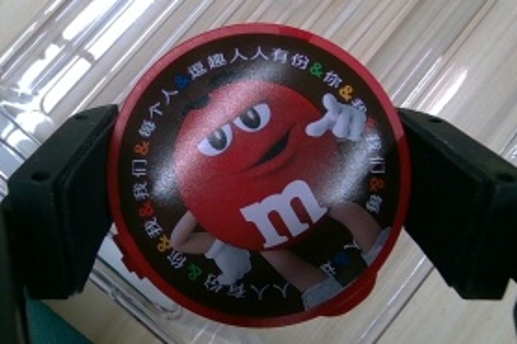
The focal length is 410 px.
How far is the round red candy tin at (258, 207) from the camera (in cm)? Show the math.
Actual size ≈ 6.0 cm
Opposite edges: (258, 25), (258, 326)
Size in the image = 326 − 25 = 301 px
Depth = focal length × actual size / size in the image = 410 × 6.0 / 301 = 8.2 cm
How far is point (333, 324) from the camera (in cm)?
17.8
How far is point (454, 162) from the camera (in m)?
0.075
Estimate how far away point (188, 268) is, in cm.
7.9
